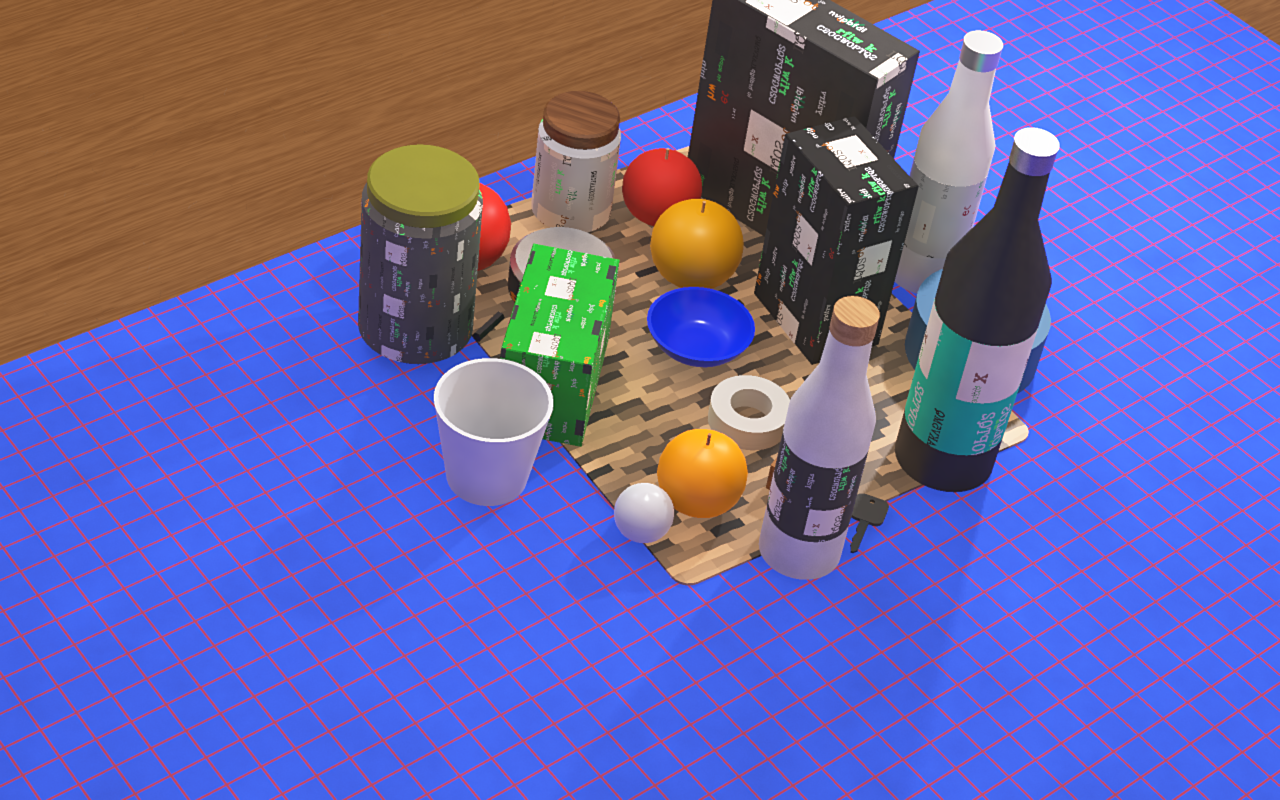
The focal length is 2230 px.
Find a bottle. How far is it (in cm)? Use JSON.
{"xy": [951, 163], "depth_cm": 173.2}
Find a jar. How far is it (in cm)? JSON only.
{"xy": [419, 254], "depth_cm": 161.4}
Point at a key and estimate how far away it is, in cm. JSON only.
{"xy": [867, 516], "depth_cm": 163.2}
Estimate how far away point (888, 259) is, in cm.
170.2
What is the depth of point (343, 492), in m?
1.600
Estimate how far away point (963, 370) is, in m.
1.580
